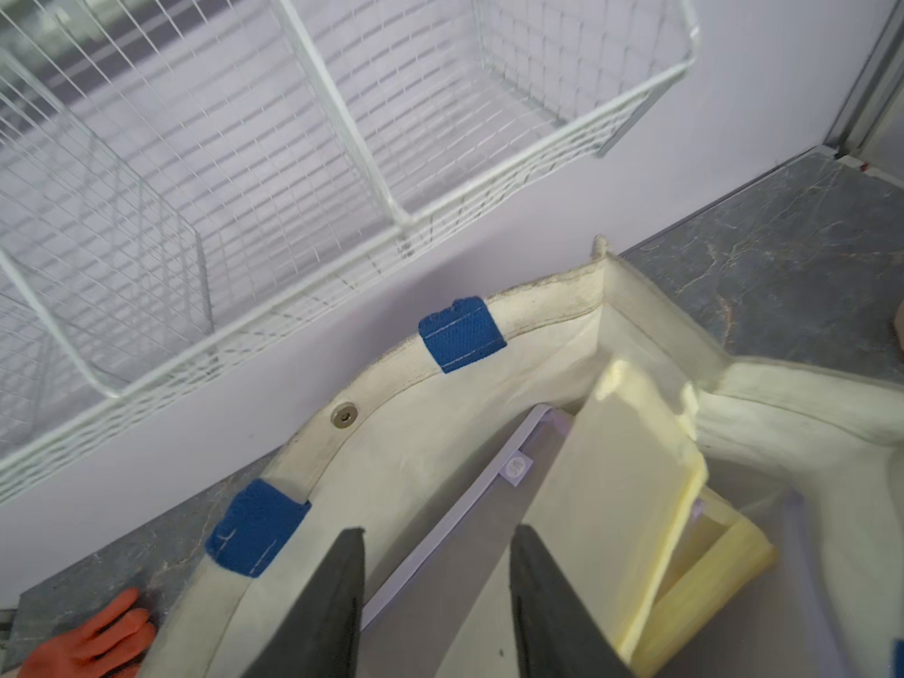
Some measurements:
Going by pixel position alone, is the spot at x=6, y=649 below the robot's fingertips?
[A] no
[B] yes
B
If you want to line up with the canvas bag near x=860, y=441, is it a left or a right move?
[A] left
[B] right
B
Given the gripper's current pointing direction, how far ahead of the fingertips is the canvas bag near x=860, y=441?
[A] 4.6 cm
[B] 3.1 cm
A
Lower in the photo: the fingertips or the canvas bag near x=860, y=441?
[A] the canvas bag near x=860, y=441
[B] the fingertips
B
